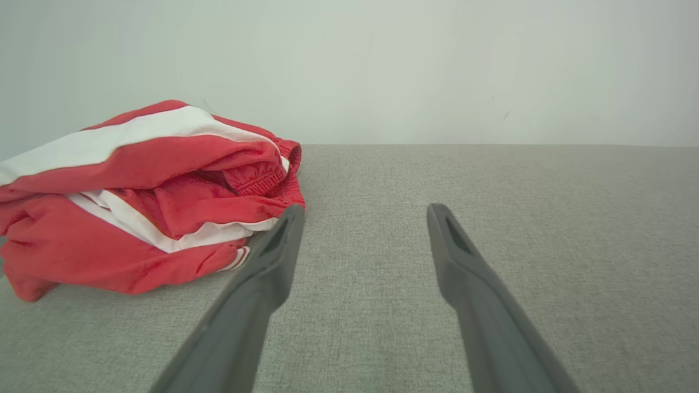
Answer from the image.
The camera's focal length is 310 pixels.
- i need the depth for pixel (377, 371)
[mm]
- about 186 millimeters
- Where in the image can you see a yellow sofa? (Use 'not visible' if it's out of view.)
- not visible
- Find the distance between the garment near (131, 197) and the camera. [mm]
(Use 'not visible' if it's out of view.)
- about 243 millimeters
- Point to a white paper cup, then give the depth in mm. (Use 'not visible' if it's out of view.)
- not visible
